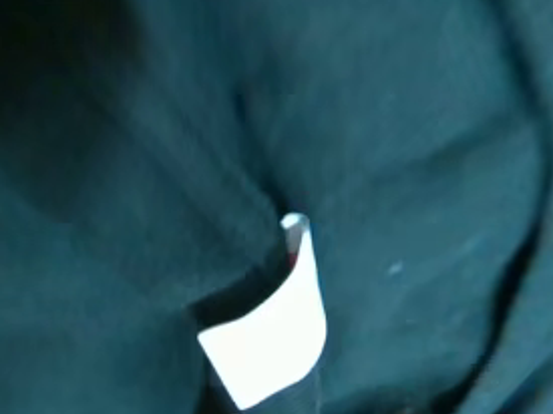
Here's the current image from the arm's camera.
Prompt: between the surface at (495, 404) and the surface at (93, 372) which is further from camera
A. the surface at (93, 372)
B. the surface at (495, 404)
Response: B.

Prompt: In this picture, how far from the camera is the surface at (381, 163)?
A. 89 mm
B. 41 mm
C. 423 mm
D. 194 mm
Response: D.

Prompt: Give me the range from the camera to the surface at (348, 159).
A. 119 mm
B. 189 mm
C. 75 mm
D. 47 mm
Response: B.

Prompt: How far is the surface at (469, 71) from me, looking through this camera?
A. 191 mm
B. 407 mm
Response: A.

